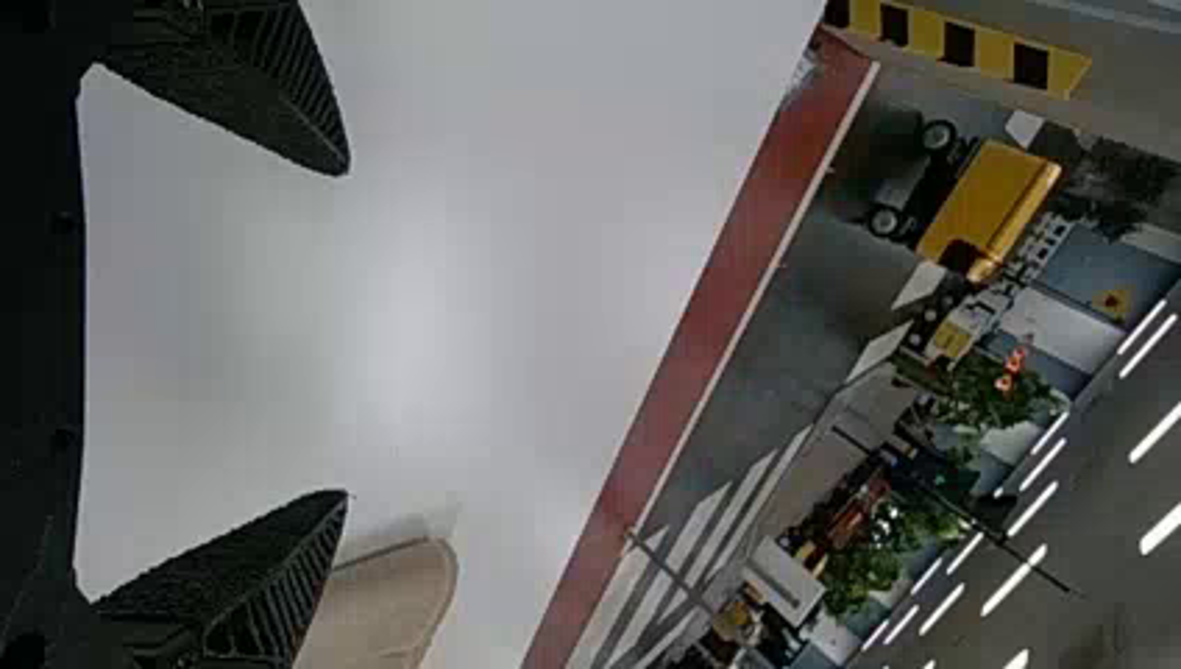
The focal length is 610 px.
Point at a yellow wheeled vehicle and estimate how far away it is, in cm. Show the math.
Position in the image: (965, 213)
Edge pixels: (932, 259), (990, 139)
Apparent span = √((990 - 932)² + (259 - 139)²) = 133 px
True span ≈ 71.6 cm
Distance = focal length × true span / apparent span = 610 × 71.6 / 133 = 328.4 cm
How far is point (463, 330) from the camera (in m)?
0.340
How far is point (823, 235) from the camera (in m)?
3.258
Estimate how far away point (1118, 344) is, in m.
8.025
